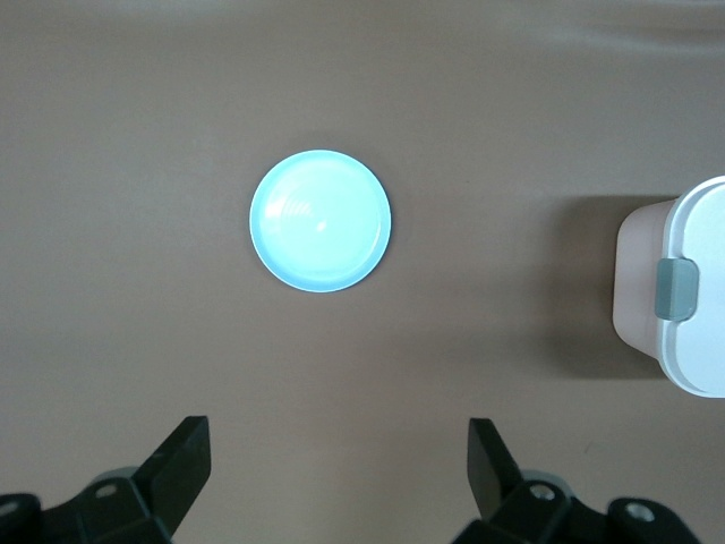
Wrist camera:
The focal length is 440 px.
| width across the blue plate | 18.4 centimetres |
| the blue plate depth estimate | 58.5 centimetres |
